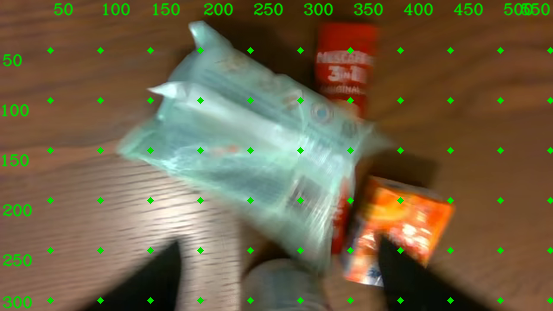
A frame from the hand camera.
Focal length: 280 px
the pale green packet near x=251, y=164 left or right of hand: Left.
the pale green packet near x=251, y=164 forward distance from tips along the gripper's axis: 7 centimeters.
